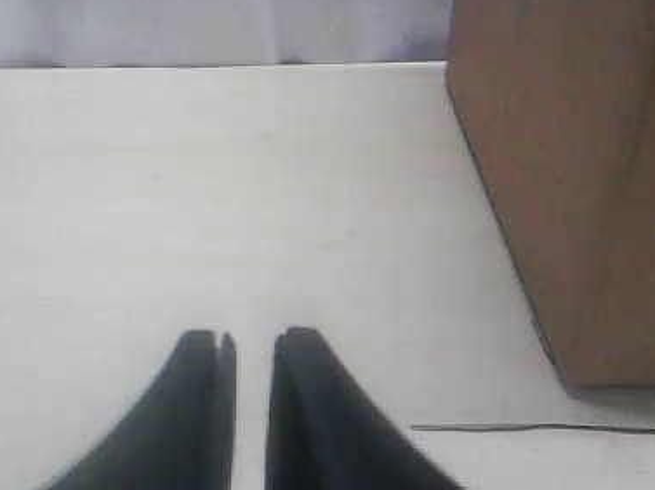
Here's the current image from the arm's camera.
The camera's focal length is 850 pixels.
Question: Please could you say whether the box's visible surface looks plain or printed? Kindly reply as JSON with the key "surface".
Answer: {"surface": "plain"}

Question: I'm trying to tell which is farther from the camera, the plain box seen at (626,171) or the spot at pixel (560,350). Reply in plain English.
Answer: For the plain box seen at (626,171) versus the spot at pixel (560,350), the deeper object is the spot at pixel (560,350).

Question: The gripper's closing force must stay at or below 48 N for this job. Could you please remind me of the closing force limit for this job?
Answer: The closing force limit for this job is 48 N.

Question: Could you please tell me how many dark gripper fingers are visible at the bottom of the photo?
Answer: Two gripper fingers.

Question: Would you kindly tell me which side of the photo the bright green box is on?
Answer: The box is brown, not green; it's on the right.

